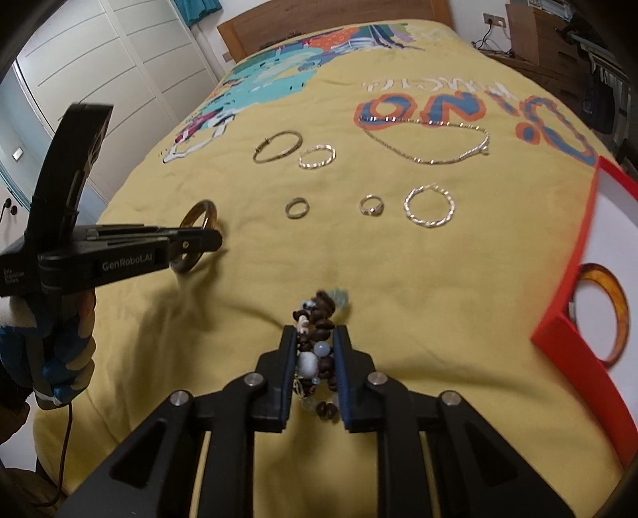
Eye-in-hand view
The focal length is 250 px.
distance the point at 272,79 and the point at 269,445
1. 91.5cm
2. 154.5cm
1.
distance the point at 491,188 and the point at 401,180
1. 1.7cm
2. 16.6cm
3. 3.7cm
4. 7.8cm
4.
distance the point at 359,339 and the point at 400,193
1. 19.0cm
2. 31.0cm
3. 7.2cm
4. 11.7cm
4.
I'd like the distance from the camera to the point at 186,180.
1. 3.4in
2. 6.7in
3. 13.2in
3.
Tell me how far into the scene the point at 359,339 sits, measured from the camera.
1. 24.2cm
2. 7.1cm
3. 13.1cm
3.
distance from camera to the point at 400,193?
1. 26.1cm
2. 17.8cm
2.
